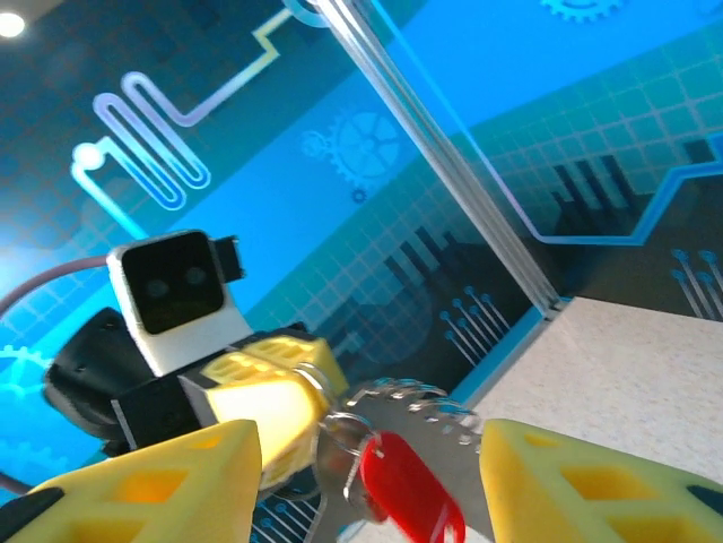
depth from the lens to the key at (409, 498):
12 cm
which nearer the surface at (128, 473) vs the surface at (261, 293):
the surface at (128, 473)
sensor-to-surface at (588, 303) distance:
84 cm
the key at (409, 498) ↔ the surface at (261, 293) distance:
69 cm
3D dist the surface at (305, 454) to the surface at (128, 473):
9 cm
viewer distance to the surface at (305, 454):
15 cm
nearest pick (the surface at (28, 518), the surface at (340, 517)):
the surface at (28, 518)
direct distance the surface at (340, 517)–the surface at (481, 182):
79 cm
